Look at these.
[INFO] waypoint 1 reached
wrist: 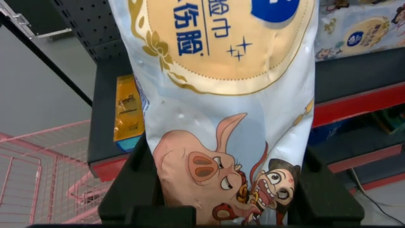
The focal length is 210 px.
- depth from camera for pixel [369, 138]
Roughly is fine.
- 760 mm
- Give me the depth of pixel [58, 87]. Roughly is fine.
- 1980 mm
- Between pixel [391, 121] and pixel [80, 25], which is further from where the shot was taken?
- Pixel [391, 121]
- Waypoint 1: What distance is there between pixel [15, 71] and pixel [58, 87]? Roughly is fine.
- 687 mm
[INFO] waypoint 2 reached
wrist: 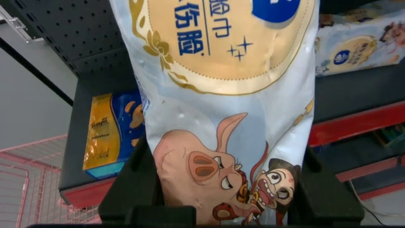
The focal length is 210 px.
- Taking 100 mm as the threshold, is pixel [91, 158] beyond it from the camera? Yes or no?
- Yes
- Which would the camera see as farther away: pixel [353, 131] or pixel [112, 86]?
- Pixel [112, 86]
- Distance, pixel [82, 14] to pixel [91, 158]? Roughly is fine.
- 308 mm
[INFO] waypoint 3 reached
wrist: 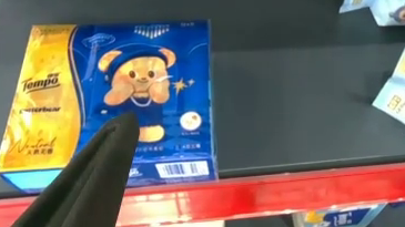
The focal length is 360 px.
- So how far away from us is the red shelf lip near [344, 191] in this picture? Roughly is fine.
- 315 mm
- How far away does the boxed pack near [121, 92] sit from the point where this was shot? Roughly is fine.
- 313 mm
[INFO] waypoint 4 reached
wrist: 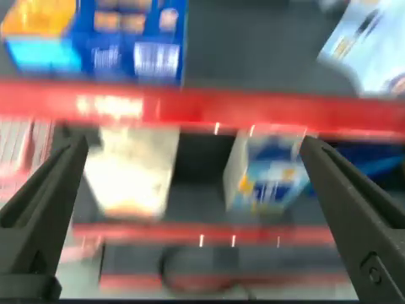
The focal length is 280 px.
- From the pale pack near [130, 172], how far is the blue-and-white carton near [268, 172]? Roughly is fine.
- 255 mm
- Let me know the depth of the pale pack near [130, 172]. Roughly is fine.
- 507 mm
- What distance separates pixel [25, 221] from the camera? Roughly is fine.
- 78 mm
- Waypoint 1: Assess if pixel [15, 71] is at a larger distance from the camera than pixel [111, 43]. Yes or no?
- Yes
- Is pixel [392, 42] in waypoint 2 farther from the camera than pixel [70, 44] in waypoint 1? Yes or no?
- No
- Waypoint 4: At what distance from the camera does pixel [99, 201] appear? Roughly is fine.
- 598 mm
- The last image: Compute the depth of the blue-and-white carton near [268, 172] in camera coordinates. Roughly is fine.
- 526 mm
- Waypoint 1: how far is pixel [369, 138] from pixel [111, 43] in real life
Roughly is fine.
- 915 mm
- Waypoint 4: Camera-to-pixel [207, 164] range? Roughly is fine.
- 721 mm
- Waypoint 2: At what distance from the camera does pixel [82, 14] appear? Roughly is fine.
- 433 mm
